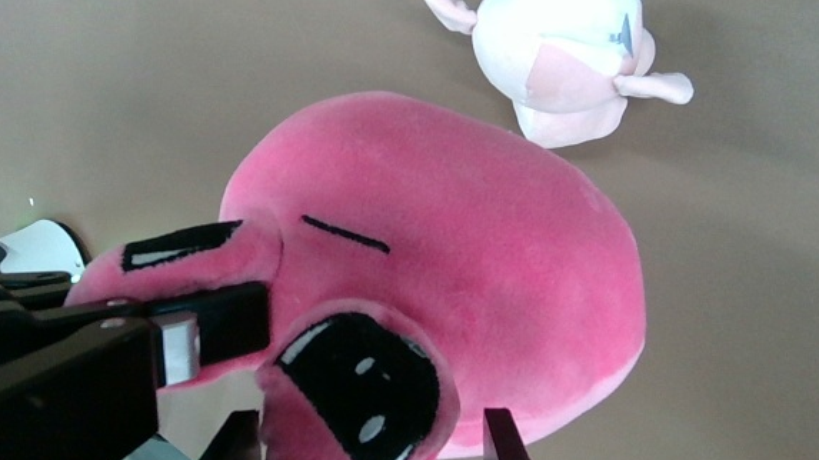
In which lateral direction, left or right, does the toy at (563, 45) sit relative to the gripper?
right
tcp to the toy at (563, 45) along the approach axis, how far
16.9 cm
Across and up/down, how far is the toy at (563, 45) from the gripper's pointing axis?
right 10.3 cm and up 14.7 cm
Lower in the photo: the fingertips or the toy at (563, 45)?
the fingertips
